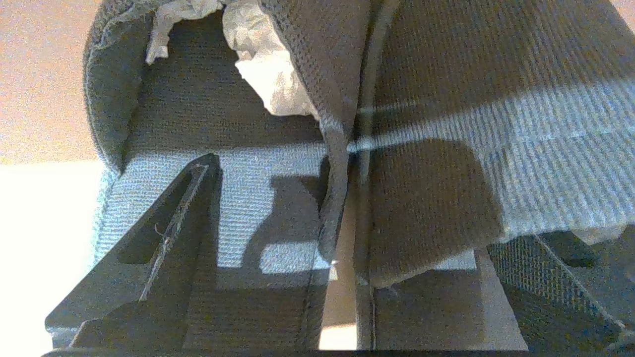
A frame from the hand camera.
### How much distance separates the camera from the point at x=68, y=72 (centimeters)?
Looks like 13.0 cm.

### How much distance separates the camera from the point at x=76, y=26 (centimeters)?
Looks like 13.3 cm.

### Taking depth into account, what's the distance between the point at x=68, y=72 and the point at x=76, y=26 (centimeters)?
Roughly 2.1 cm in a straight line.

